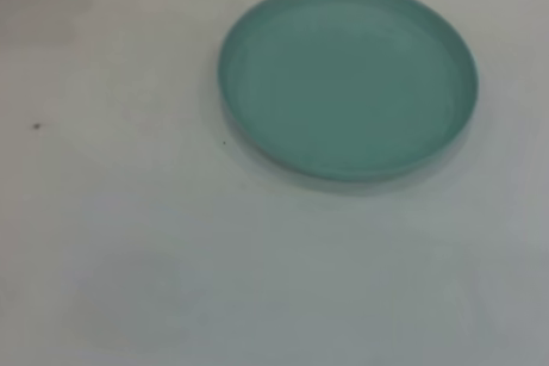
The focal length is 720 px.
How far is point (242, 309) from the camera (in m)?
0.491
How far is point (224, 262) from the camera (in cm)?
50.9
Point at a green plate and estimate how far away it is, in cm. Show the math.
Position in the image: (349, 81)
Edges: (219, 82), (476, 82)
Size in pixels = 476 - 219 = 257 px
Physical size ~ 20.5 cm
Depth = focal length * physical size / size in pixels = 720 * 20.5 / 257 = 57.4 cm
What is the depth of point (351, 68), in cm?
59.9
